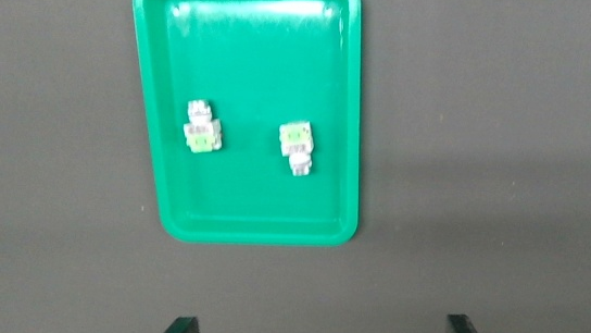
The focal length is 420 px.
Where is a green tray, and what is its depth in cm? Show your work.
Pixel: (256, 44)
Opposite edges: (146, 108), (359, 108)
Span in the image = 359 - 146 = 213 px
Physical span ≈ 26.3 cm
Distance = focal length × physical span / span in the image = 420 × 26.3 / 213 = 51.9 cm
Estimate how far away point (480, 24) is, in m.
0.501
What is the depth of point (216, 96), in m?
0.539
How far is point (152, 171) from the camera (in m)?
0.572
